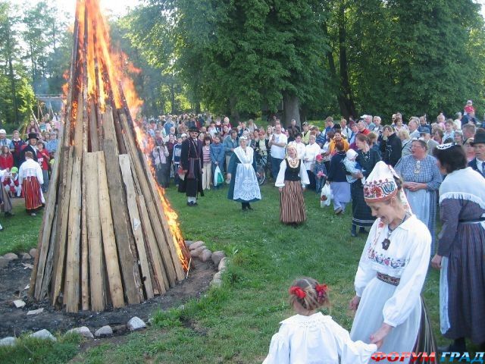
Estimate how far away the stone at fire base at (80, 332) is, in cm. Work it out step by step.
Edge pixels: (67, 331), (94, 337)
Actual size ≈ 32.5 cm
Size in pixels = √((94 - 67)² + (337 - 331)²) = 28 px
Focal length ≈ 480 px
Distance = focal length · actual size / size in pixels = 480 · 32.5 / 28 = 557.1 cm
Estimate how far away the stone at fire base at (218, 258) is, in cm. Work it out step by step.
Edge pixels: (222, 250), (213, 263)
Actual size ≈ 27.8 cm
Size in pixels = √((222 - 213)² + (263 - 250)²) = 16 px
Distance = focal length · actual size / size in pixels = 480 · 27.8 / 16 = 834.0 cm
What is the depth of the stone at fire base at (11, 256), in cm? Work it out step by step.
Edge pixels: (3, 257), (17, 255)
Actual size ≈ 27.7 cm
Size in pixels = √((17 - 3)² + (257 - 255)²) = 14 px
Distance = focal length · actual size / size in pixels = 480 · 27.7 / 14 = 949.7 cm
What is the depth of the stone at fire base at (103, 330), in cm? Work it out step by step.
Edge pixels: (94, 333), (112, 329)
Actual size ≈ 23.0 cm
Size in pixels = √((112 - 94)² + (333 - 329)²) = 18 px
Distance = focal length · actual size / size in pixels = 480 · 23.0 / 18 = 613.3 cm
